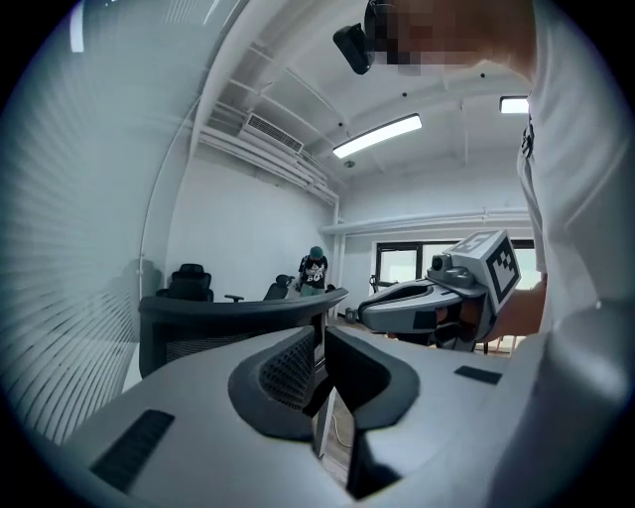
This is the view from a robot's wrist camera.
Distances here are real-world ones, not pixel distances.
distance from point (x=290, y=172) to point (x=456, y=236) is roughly 3.2 meters
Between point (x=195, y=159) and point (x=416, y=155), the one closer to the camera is point (x=195, y=159).
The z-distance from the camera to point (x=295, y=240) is 2.8 meters.
